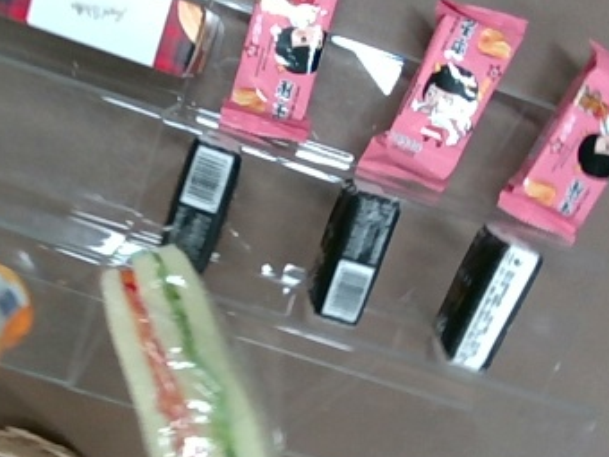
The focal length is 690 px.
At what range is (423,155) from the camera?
1.473ft

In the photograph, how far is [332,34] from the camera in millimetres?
494

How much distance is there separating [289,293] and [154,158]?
0.465 feet

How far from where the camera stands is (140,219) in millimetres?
507

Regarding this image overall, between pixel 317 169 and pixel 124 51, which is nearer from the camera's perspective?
pixel 124 51

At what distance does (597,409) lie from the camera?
56.3 centimetres

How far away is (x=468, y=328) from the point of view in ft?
1.298

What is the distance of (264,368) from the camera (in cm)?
53.5

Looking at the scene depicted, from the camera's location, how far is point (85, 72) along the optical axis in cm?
48.3

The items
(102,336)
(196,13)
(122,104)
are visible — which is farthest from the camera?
(102,336)

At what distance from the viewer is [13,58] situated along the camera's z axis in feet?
1.565

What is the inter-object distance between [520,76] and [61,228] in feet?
1.153

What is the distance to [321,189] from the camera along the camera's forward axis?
20.12 inches

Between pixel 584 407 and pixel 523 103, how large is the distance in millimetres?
246

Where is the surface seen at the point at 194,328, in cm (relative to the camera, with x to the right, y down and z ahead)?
(-5.4, 4.9, 33.1)

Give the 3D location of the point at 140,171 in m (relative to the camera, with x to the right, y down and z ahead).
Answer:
(-0.121, -0.042, 0.500)

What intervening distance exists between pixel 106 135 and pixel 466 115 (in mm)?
249

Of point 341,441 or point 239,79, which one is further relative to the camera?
point 341,441

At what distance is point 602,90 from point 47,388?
45.1cm

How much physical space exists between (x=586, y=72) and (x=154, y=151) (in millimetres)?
293

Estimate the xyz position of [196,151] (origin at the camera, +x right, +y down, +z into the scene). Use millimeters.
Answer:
(-58, -41, 363)

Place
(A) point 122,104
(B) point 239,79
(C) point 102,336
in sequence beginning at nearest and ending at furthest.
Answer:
(B) point 239,79
(A) point 122,104
(C) point 102,336

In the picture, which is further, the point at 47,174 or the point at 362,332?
the point at 362,332
